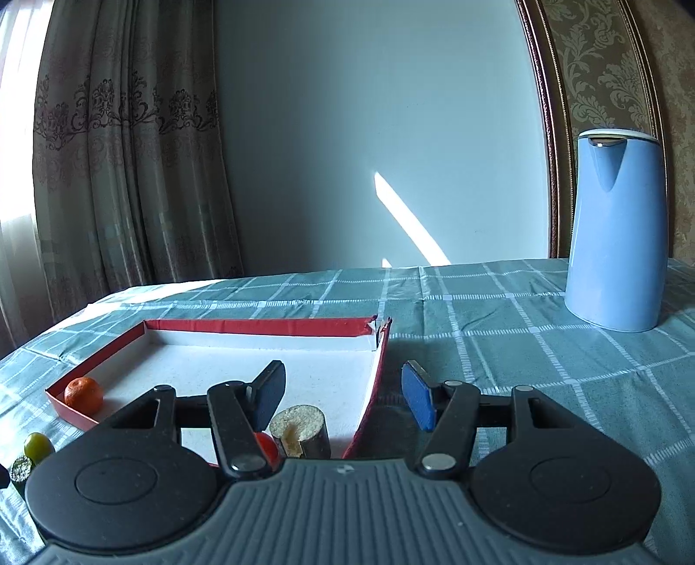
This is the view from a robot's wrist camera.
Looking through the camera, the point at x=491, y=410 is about 86 millimeters away.
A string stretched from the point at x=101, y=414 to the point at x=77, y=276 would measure 860 millimeters.
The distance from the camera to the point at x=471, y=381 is 252 millimeters.
